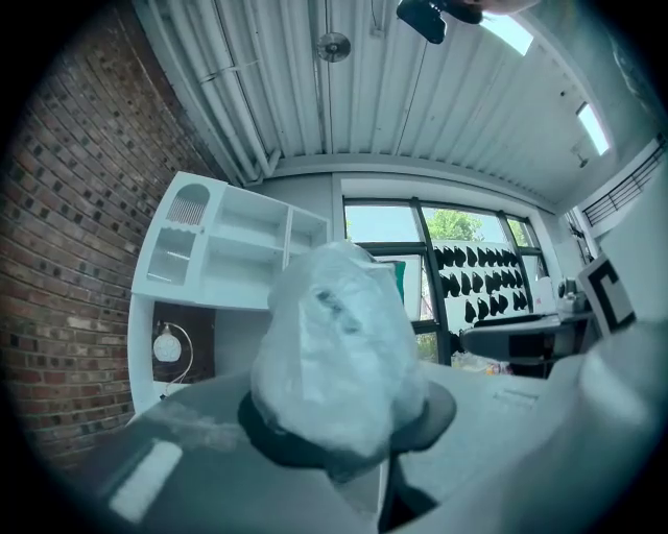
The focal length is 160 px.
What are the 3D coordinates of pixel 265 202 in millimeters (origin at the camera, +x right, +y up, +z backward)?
(-443, 411, -875)

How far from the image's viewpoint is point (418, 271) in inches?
66.58

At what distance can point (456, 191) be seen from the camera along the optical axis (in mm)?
1590

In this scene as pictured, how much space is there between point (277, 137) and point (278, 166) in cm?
31.6

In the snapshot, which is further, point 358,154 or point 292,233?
point 358,154

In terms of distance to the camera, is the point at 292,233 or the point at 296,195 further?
the point at 296,195

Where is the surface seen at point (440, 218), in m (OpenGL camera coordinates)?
(1.323, 0.658, -1.757)

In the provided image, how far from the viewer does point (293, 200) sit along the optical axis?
4.837ft

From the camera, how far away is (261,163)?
3.858 ft

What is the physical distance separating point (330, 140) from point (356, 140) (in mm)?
276

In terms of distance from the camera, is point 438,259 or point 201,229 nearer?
point 201,229

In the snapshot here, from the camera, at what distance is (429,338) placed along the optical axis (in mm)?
1353

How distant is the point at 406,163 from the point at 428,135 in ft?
1.311

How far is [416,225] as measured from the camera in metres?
1.727

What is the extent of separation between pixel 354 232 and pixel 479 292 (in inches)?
64.65

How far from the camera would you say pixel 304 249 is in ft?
3.915

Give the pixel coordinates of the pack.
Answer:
(336, 349)

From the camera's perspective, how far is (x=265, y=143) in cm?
132.4
